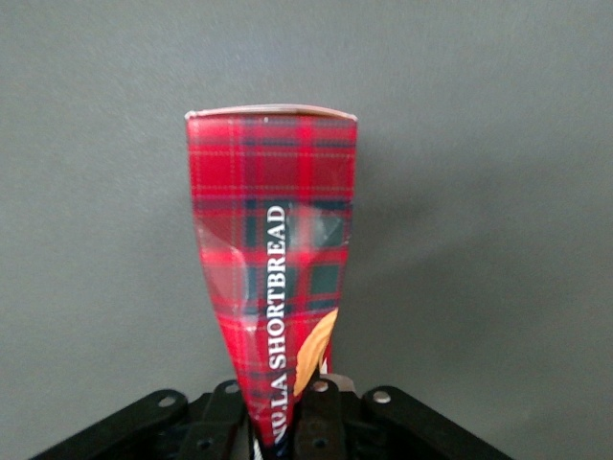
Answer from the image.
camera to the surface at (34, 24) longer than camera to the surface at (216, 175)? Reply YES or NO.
YES
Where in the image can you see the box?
(279, 279)
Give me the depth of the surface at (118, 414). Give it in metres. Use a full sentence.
The surface at (118, 414) appears at a camera distance of 0.103 m.
